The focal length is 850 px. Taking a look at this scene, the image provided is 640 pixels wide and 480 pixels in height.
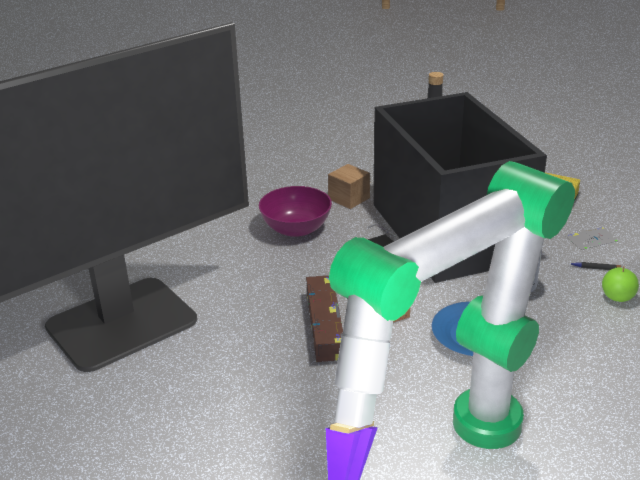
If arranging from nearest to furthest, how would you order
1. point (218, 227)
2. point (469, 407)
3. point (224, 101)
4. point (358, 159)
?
point (469, 407), point (224, 101), point (218, 227), point (358, 159)

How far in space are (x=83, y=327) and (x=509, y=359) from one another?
0.723 m

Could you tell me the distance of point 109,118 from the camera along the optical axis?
127.4 cm

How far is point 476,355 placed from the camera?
1.151 meters

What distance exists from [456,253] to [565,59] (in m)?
1.622

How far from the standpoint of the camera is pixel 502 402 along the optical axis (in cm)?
117.6

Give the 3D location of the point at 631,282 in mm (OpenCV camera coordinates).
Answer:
(527, 72, 1445)

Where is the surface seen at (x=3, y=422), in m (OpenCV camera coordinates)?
(-0.469, 0.270, 1.264)

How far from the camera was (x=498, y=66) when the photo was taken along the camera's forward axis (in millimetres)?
2415

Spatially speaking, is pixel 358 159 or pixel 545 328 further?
pixel 358 159

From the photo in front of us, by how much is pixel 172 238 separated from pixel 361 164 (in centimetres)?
48.7

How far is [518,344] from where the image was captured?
110.6 cm

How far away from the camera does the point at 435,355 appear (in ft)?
4.492

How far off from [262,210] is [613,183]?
759mm

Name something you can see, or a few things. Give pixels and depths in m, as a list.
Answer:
- box (324,318): 1.397 m
- card (591,238): 1.648 m

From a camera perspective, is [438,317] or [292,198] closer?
[438,317]

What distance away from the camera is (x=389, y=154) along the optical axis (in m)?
1.631

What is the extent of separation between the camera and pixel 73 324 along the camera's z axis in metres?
1.443
